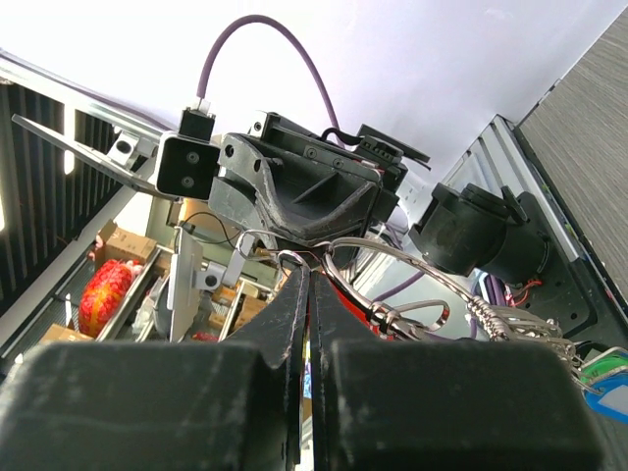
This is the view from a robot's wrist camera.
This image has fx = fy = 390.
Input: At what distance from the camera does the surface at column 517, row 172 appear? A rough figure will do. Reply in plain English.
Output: Approximately 52 centimeters.
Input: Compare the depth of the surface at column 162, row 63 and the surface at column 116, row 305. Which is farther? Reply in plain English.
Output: The surface at column 116, row 305 is more distant.
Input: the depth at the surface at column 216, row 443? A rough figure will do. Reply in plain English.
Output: About 3 centimeters from the camera.
